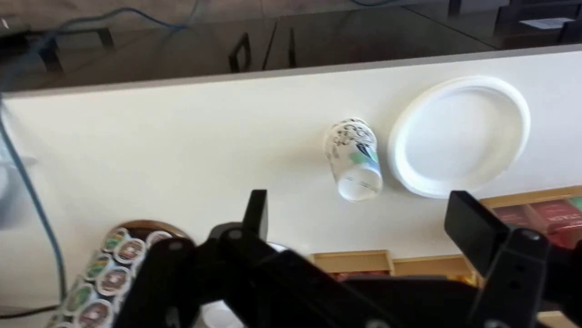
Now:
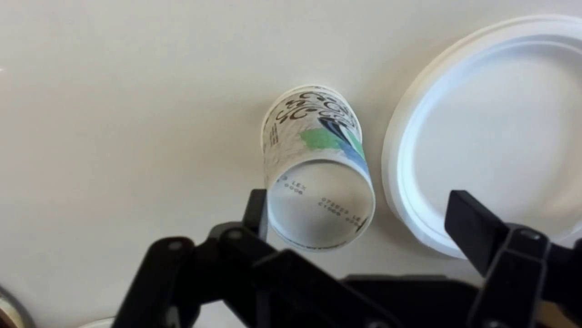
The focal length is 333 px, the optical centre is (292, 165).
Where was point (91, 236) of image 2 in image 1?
[231, 200]
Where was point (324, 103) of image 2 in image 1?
[357, 132]
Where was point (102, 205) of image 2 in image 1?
[238, 184]
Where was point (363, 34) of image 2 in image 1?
[374, 91]
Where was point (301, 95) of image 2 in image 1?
[345, 127]
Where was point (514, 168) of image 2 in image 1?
[461, 150]
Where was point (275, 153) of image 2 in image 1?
[338, 164]
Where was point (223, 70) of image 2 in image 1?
[302, 114]
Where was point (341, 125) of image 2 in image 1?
[366, 147]
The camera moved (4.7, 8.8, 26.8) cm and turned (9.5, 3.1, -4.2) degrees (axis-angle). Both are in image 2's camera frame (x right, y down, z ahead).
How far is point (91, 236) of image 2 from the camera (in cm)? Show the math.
In image 1: (231, 200)
Lens distortion: small
Without the rotation = (231, 200) rotated by (-9.5, -3.1, 4.2) degrees = (205, 253)
Shift in x = 205 − 91 = 114 px
Pixels from centre = 205 − 292 = -87 px
Depth = (focal length × move right − pixels from centre × move ahead) ÷ shift = (333 × 4.7 − (-87) × 26.8) ÷ 114 = (1565.1 − (-2331.6)) ÷ 114 = 3896.7 ÷ 114 = 34.2 cm
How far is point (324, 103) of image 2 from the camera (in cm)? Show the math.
In image 1: (357, 132)
Lens distortion: small
Without the rotation = (357, 132) rotated by (-9.5, -3.1, 4.2) degrees = (339, 192)
Shift in y = 192 − 103 = 89 px
Pixels from centre = 192 − 165 = 27 px
Depth = (focal length × move down − pixels from centre × move ahead) ÷ shift = (333 × 8.8 − 27 × 26.8) ÷ 89 = (2930.4 − 723.6) ÷ 89 = 2206.8 ÷ 89 = 24.8 cm
